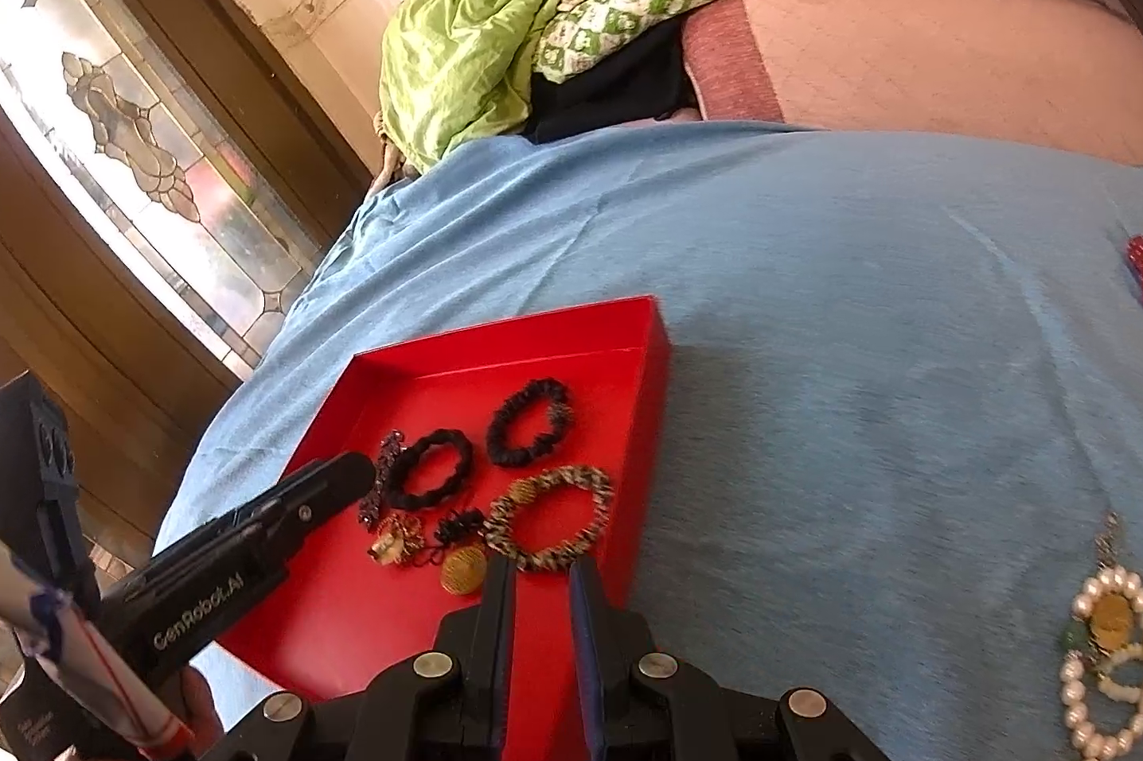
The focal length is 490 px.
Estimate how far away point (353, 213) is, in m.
1.054
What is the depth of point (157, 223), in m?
0.691
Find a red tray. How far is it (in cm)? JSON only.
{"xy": [344, 618], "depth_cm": 24.4}
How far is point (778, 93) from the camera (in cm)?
38.2
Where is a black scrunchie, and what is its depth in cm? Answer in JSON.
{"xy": [543, 388], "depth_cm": 27.8}
